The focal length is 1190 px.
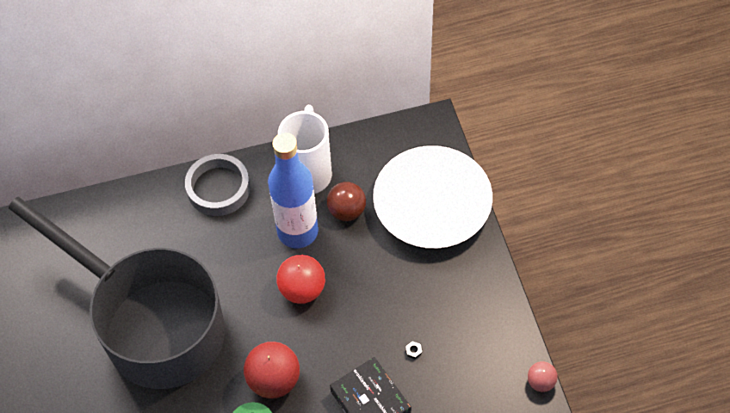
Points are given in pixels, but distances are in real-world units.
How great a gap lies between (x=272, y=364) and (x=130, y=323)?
0.776ft

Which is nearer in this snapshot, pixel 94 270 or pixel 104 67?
pixel 94 270

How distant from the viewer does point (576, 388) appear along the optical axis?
2256 mm

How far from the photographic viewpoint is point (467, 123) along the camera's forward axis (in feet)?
8.430

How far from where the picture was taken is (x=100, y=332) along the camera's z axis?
5.265 feet

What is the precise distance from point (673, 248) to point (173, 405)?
120.2 cm

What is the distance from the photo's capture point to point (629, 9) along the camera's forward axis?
271.8 cm

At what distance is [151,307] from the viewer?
1.678 meters

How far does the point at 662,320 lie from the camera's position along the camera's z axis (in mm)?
2323

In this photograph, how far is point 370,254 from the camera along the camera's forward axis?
171.7 centimetres

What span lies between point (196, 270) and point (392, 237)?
0.289 m

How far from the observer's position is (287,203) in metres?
1.616

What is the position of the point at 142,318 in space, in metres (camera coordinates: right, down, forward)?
(-0.312, 0.157, 1.669)

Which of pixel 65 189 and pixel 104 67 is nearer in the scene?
pixel 104 67

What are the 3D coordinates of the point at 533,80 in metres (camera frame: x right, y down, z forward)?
(0.370, -0.278, 2.623)

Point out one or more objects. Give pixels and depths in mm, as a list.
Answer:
- pot (147, 308): 1677 mm

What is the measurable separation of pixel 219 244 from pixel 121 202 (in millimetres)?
168

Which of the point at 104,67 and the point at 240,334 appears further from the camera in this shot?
the point at 104,67
